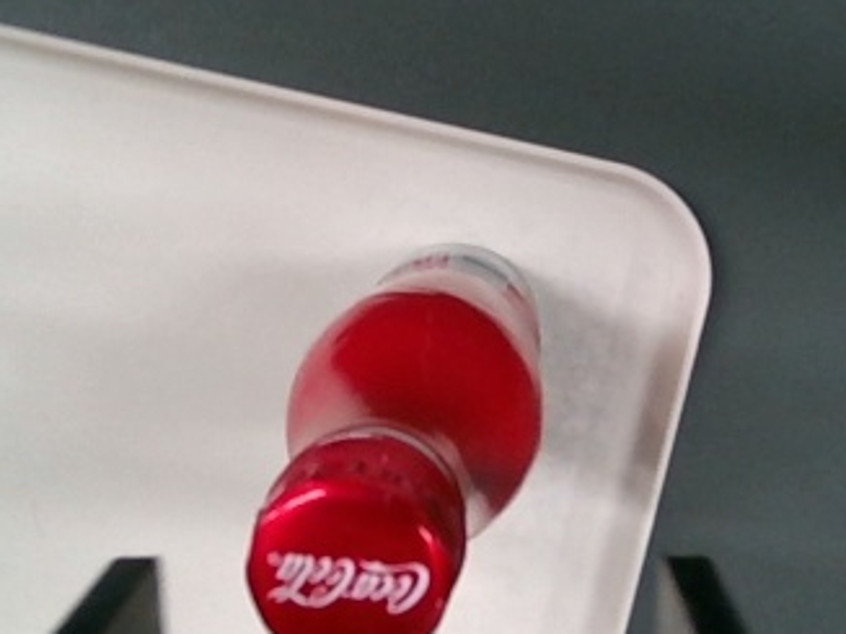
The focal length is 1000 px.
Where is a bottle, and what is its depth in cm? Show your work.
Pixel: (417, 389)
Endpoints: (289, 400), (502, 507)
Apparent span = √((502 − 289)² + (507 − 400)²) = 238 px
Actual span ≈ 4.0 cm
Distance from the camera = focal length × actual span ÷ apparent span = 1000 × 4.0 ÷ 238 = 16.8 cm
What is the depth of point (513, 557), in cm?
31.9
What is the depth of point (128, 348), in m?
0.32
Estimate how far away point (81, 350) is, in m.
0.32
